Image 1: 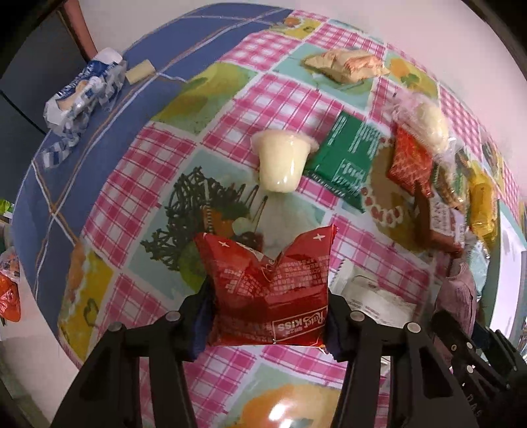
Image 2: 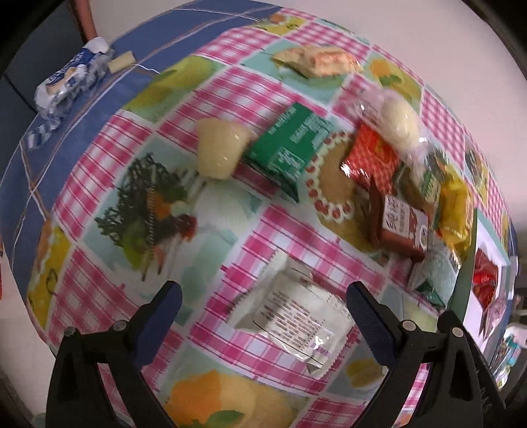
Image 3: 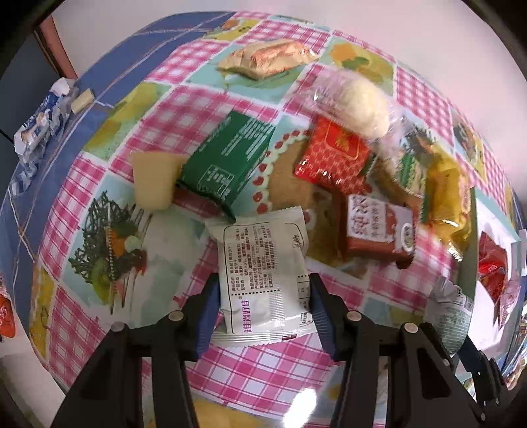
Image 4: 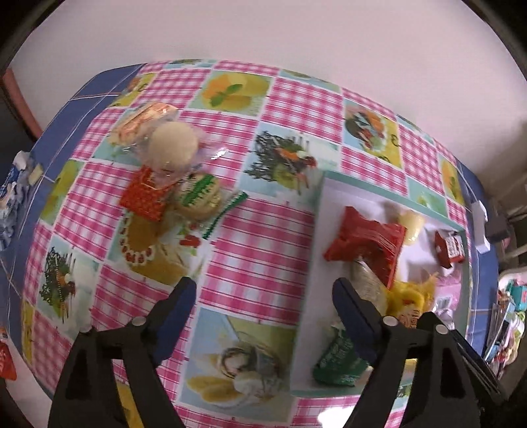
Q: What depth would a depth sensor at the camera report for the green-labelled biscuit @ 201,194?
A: 19.3cm
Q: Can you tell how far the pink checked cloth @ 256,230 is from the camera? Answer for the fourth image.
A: 20.8cm
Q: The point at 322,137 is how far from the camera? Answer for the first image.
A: 16.4cm
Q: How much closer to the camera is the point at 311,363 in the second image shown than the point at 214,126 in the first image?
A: 4.6cm
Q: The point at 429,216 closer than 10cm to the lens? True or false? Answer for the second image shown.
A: False
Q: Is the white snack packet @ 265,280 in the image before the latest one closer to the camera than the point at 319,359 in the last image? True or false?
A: True
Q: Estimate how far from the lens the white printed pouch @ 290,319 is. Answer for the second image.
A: 12.1cm
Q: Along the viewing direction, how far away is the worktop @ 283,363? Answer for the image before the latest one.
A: 12.0cm
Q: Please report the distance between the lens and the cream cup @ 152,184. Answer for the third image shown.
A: 11.8cm
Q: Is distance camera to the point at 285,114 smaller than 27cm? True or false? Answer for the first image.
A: True
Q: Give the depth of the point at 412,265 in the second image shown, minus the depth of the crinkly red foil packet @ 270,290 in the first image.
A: 8.0cm
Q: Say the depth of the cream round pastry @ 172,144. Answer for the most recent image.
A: 17.7cm
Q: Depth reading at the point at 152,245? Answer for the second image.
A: 13.5cm
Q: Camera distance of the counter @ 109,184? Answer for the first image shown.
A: 14.6cm
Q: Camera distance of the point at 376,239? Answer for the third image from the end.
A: 13.5cm
